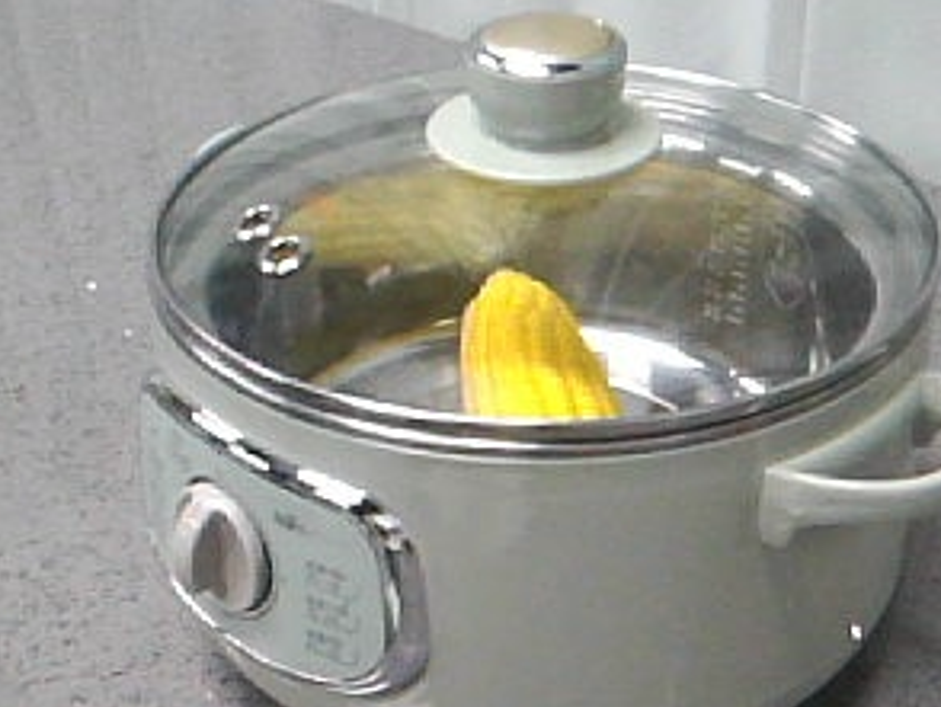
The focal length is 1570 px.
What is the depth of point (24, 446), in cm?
63.6
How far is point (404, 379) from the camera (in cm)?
55.8
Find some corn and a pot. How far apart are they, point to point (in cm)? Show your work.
Corn: pixel (526, 359), depth ≈ 50.7 cm
Pot: pixel (484, 593), depth ≈ 41.4 cm
Difference in the image plane ≈ 7.5 cm
Depth difference = 50.7 − 41.4 = 9.3 cm
Distance = √(difference in the image plane² + depth difference²) = √(7.5² + 9.3²) = 11.9 cm
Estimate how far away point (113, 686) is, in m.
0.524
